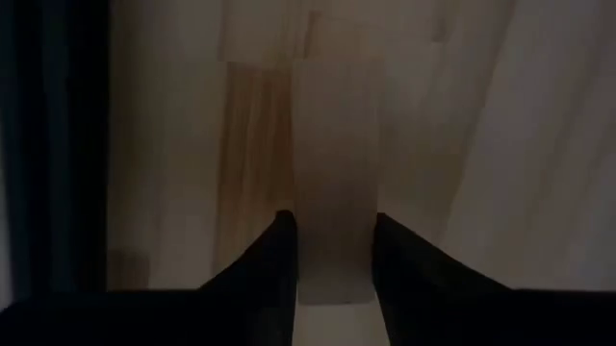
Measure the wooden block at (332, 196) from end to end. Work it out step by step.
Physical span ≈ 7.6 cm
Edges: (330, 302), (336, 62)
Span in the image = sqrt((336 - 330)^2 + (302 - 62)^2) = 240 px
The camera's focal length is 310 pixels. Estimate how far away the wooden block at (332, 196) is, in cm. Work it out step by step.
Distance from the camera = focal length * physical span / span in the image = 310 * 7.6 / 240 = 9.8 cm
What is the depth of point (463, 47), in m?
0.108
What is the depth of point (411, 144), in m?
0.117
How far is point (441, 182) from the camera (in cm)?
12.2
